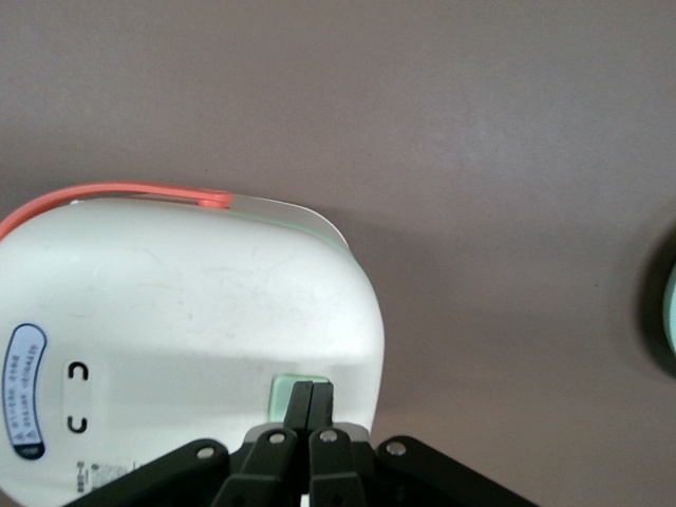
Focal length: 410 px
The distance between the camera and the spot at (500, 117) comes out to 33.3 cm.
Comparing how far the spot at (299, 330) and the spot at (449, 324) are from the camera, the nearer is the spot at (299, 330).
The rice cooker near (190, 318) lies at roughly 16.0 cm from the camera.
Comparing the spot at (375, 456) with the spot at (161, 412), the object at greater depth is the spot at (161, 412).
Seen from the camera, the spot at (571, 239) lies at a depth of 35.9 cm.
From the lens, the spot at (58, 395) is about 16.1 cm away.
